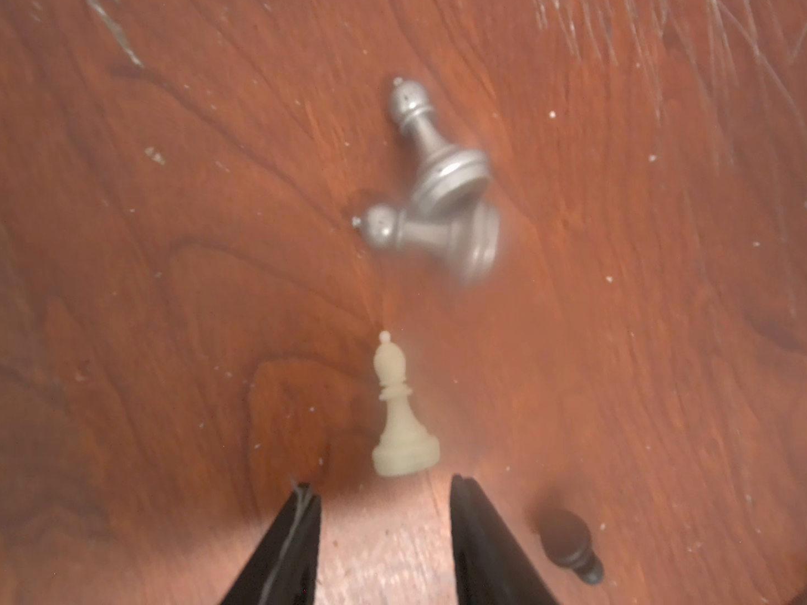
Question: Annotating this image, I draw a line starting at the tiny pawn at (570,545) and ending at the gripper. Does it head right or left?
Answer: left

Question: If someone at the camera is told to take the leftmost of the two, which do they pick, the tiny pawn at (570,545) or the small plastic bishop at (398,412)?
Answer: the small plastic bishop

